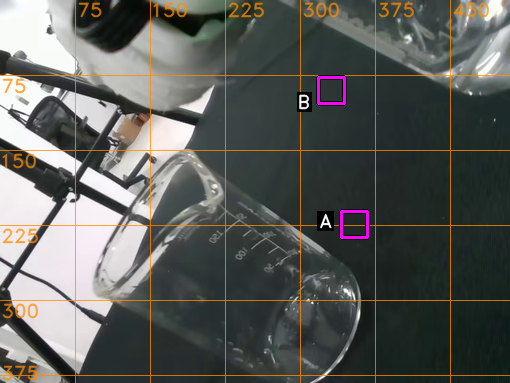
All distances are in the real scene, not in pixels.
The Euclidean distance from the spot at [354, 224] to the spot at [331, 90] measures 0.149 m.
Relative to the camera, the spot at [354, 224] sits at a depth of 0.252 m.
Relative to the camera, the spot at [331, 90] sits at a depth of 0.368 m.
